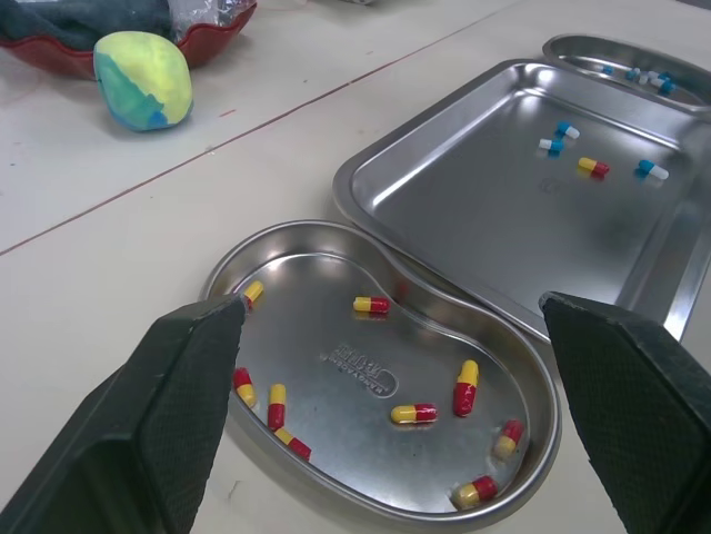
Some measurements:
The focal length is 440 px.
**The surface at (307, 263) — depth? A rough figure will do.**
255 mm.

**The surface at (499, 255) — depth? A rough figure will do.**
273 mm.

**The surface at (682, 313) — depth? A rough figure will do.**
224 mm.

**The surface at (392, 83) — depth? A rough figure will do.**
411 mm.

